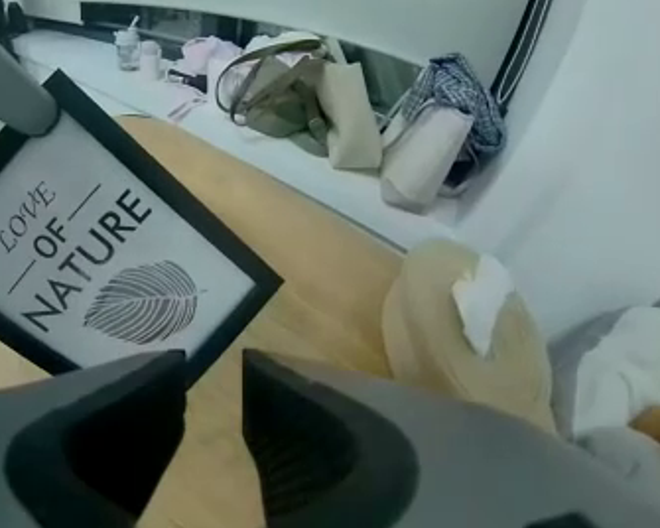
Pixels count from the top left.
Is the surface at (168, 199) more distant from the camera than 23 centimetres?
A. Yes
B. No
B. No

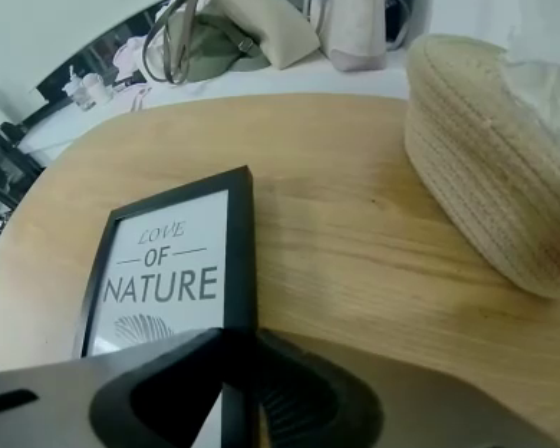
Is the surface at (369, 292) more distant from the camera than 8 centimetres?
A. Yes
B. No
A. Yes

